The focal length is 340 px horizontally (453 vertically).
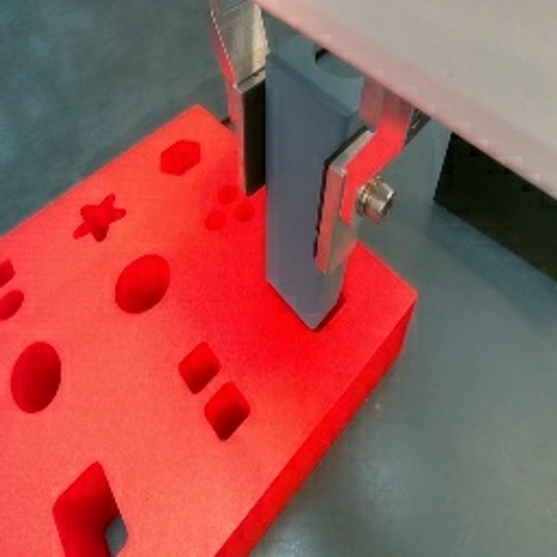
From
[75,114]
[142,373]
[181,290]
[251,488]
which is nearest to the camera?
[251,488]

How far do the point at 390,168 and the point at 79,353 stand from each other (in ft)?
0.906

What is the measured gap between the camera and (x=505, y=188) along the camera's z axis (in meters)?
0.244

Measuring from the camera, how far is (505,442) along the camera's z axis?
198 mm

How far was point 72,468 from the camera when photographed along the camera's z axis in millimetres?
163

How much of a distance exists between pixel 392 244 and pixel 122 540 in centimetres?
24.0

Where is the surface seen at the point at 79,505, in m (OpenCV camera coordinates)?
(-0.096, 0.085, 0.169)

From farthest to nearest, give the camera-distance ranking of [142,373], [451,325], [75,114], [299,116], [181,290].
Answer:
1. [75,114]
2. [451,325]
3. [181,290]
4. [142,373]
5. [299,116]

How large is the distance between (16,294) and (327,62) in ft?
1.223

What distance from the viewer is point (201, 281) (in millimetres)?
210

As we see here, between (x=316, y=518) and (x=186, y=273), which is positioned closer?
(x=316, y=518)

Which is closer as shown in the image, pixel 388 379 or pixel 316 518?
pixel 316 518

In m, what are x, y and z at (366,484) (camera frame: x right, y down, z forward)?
(0.054, 0.088, 0.195)

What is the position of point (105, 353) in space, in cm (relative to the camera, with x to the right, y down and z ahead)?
(-9.4, 3.1, 19.2)

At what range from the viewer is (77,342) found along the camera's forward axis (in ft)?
0.647

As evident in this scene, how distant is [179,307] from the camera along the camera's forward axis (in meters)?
0.202

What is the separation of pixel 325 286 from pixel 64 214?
0.668ft

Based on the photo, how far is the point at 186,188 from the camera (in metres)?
0.253

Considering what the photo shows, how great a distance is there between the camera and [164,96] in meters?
0.339

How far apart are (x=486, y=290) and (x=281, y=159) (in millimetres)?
188

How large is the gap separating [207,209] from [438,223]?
0.188 metres

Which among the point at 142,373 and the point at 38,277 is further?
the point at 38,277

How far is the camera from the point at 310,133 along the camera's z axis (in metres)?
0.127
